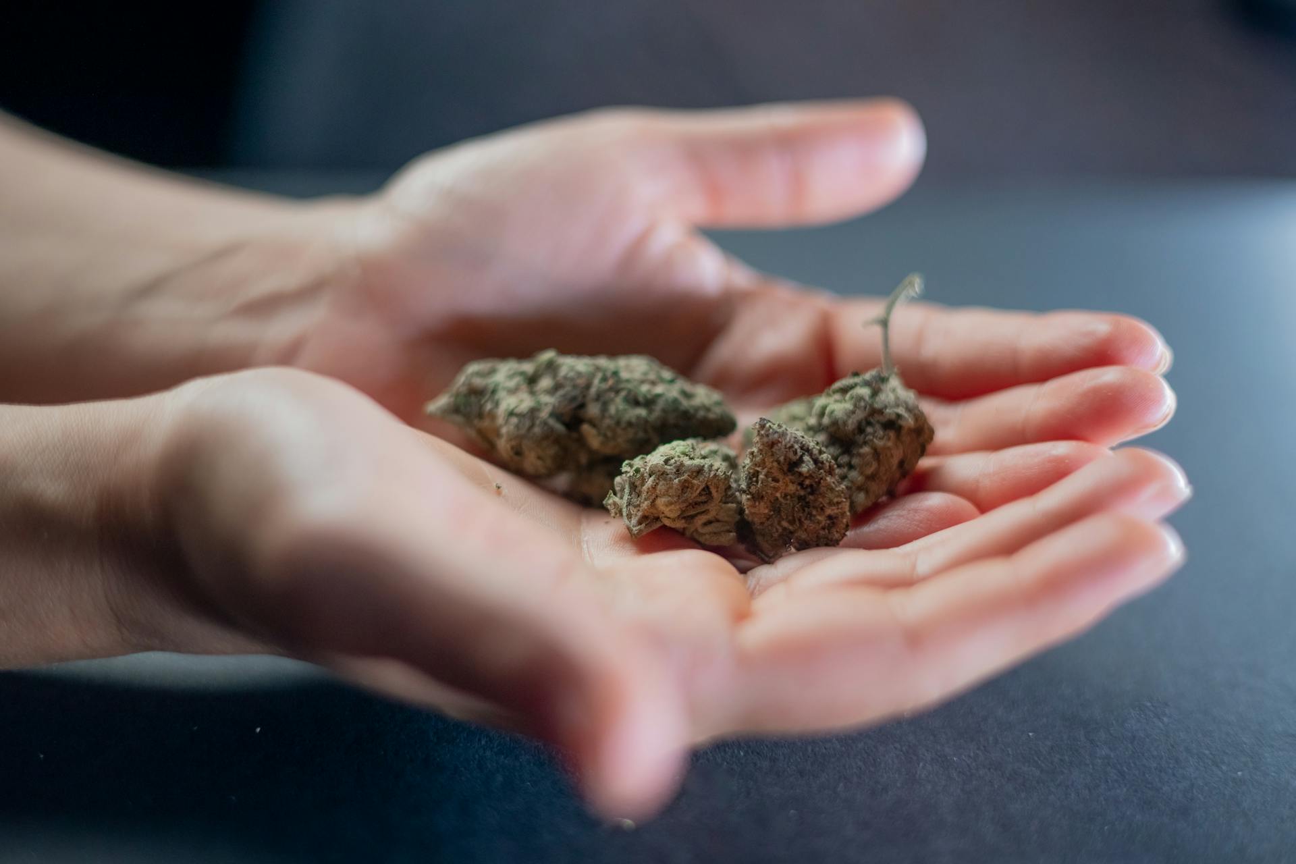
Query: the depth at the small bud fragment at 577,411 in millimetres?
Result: 221 millimeters
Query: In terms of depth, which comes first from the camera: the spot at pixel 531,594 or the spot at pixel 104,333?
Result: the spot at pixel 531,594
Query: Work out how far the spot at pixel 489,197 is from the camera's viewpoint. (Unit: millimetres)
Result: 264 millimeters
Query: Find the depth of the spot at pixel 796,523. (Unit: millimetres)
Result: 200 millimeters
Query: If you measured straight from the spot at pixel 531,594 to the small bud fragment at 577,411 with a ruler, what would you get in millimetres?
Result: 63 millimeters
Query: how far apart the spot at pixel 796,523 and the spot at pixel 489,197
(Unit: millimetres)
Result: 97 millimeters
